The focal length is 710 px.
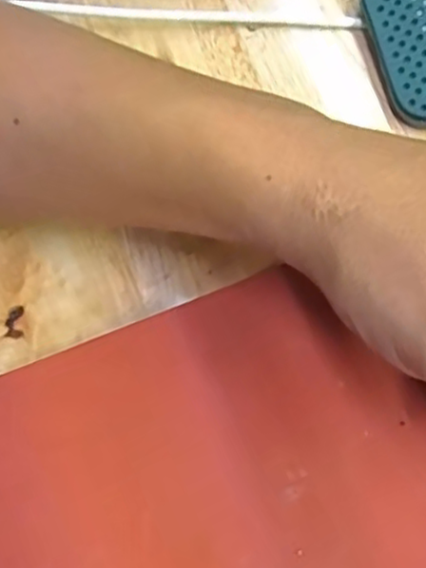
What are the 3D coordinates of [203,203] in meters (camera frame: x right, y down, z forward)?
(-0.002, -0.023, 0.196)

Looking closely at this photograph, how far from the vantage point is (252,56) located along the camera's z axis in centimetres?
27.6

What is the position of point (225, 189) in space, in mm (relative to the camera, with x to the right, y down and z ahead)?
(4, -26, 189)

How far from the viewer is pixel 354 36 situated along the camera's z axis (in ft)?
0.899

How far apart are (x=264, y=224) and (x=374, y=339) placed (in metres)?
0.042

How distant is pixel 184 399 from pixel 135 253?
56 millimetres

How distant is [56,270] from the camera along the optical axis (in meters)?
0.252

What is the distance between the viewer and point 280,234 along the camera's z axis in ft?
0.611

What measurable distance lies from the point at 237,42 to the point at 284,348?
4.99 inches

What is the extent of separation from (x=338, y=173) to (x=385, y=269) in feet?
0.096

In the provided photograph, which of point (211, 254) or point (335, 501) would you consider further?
point (211, 254)

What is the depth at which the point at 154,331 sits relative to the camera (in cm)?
23.6

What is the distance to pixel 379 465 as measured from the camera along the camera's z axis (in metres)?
0.217

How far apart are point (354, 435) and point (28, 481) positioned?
9.9 centimetres

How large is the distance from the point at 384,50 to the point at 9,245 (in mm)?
155

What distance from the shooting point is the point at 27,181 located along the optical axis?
0.214 meters

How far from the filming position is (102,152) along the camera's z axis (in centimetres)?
19.8

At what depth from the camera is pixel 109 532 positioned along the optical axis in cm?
21.6

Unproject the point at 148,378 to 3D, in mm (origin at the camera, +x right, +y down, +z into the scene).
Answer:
(-20, 29, 230)
